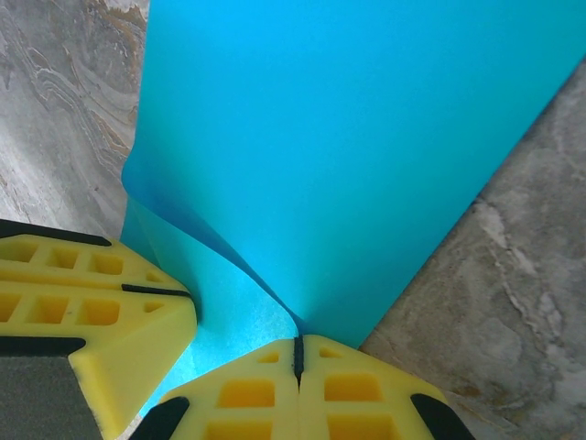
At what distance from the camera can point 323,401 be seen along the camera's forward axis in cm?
6.2

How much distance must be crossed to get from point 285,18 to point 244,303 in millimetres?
75

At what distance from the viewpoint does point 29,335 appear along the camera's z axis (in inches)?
3.26

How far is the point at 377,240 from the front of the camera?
0.076 metres

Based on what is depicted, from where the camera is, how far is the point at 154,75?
10.3cm

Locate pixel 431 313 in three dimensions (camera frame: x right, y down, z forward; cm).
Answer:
(2.9, 1.9, 7.4)

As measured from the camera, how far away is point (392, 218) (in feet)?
0.239

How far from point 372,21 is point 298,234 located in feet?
0.157

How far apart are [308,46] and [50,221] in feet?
0.570

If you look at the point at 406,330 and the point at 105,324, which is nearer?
the point at 406,330

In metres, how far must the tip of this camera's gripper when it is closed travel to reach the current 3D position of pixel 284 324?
0.009

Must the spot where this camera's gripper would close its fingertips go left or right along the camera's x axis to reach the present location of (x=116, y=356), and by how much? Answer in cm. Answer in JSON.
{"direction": "left", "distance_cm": 4.7}

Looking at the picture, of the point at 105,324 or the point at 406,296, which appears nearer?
the point at 406,296

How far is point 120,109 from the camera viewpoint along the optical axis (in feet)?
0.389

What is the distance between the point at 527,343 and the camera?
0.065 meters

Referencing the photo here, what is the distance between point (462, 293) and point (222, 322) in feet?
0.245

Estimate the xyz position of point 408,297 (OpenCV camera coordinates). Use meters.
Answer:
(0.024, 0.016, 0.076)

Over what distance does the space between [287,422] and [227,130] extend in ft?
0.224

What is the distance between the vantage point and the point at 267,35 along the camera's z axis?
78mm

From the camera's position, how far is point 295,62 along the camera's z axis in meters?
0.076

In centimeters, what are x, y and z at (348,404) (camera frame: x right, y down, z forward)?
(0.9, 3.1, 6.1)

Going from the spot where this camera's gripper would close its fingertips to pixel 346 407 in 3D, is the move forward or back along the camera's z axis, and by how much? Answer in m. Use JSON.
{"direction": "back", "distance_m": 0.034}

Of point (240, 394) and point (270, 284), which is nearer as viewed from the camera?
point (240, 394)

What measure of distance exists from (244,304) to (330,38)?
7.4cm

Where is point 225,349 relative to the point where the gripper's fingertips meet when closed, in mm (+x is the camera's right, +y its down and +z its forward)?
(-24, 7, 24)
